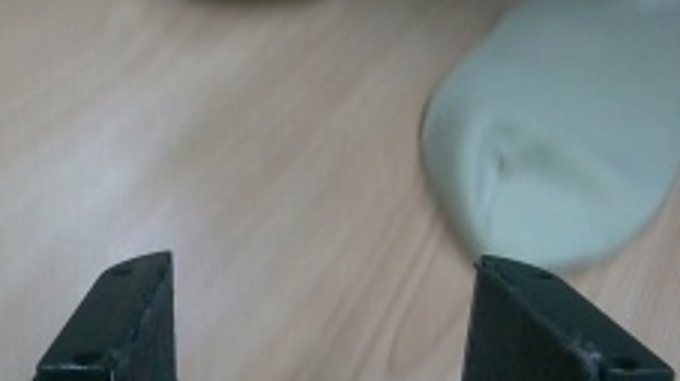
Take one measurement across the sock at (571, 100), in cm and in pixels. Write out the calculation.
Physical size ≈ 7.6 cm
Endpoints: (490, 39), (672, 176)
Apparent size = sqrt((672 - 490)^2 + (176 - 39)^2) = 228 px
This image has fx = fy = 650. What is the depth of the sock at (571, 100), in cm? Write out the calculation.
Distance from the camera = focal length * physical size / apparent size = 650 * 7.6 / 228 = 21.7 cm
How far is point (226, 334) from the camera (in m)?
0.15
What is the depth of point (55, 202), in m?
0.16
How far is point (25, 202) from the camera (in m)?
0.16
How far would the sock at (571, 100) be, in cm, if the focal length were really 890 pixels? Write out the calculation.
Distance from the camera = focal length * physical size / apparent size = 890 * 7.6 / 228 = 29.7 cm
